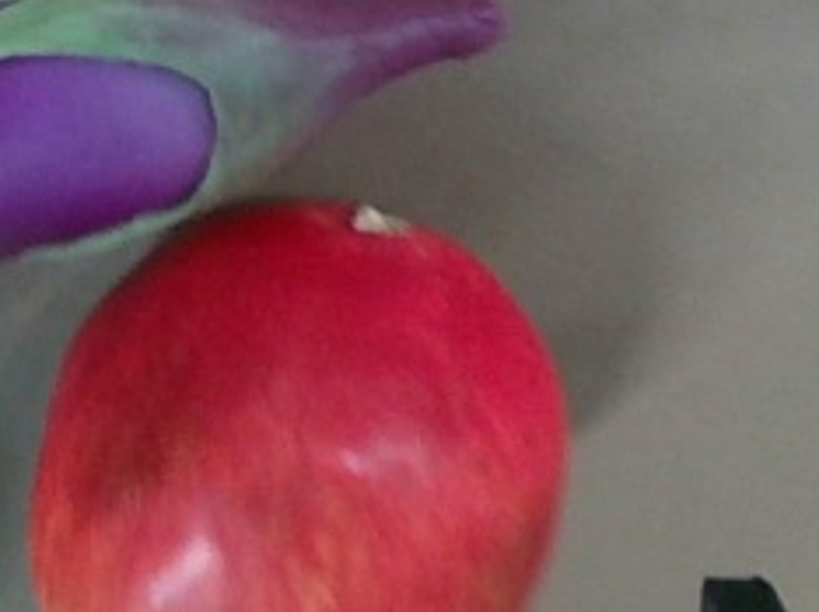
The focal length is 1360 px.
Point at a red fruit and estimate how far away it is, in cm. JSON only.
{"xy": [302, 442], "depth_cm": 16.7}
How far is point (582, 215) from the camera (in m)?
0.219
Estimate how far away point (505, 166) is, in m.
0.214
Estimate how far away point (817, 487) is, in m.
0.246
